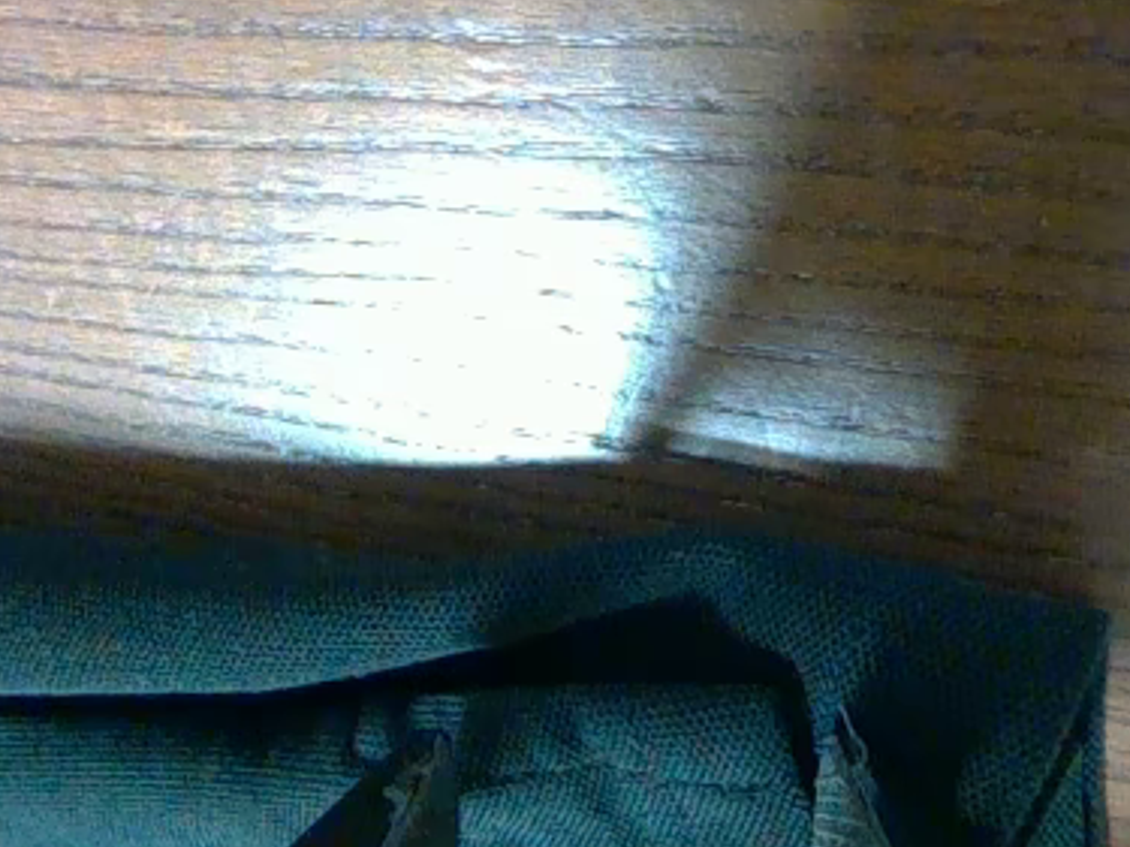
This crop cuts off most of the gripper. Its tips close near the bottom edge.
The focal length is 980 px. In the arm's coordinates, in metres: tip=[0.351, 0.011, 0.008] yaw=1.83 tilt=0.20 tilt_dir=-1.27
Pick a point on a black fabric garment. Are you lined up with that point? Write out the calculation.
Black fabric garment: pixel (34, 727)
Spot straight below the gripper: (648, 766)
Offset right in the picture ~ -0.079 m
Offset up in the picture ~ -0.011 m (measured parallel to the ground, though from here the point appears above the landing spot)
Picture right, in the arm's axes = (cos(yaw), sin(yaw)) = (cos(1.83), sin(1.83)) = (-0.256, 0.967)
Picture up, in the arm's axes = (-sin(yaw), cos(yaw)) = (-0.967, -0.256)
Move = offset right * picture right + offset up * picture up = -0.079 * (-0.256, 0.967) + (-0.011) * (-0.967, -0.256) = (0.031, -0.074) m
New position = tip + move = (0.351, 0.011) + (0.031, -0.074) = (0.382, -0.063) m
Distance to move = sqrt(0.031**2 + (-0.074)**2) = 0.080 m
Lined up (within 0.02 m)? 0.080 >= 0.02, so no
